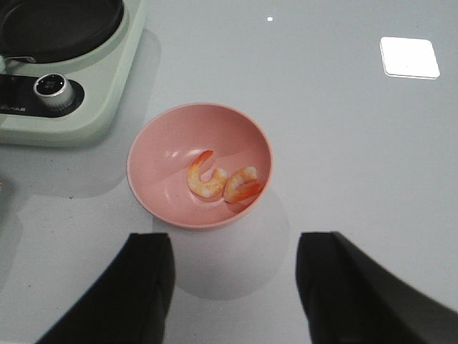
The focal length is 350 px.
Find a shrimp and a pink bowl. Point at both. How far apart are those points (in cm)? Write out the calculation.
Shrimp: pixel (236, 193), depth ≈ 35.5 cm
Pink bowl: pixel (164, 148), depth ≈ 36.6 cm
Offset across the image ≈ 8.7 cm
Depth offset = 36.6 − 35.5 = 1.1 cm
Distance = √(offset across the image² + depth offset²) = √(8.7² + 1.1²) = 8.8 cm
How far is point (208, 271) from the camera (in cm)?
33.6
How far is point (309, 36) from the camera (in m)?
0.506
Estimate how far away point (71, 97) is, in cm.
35.8
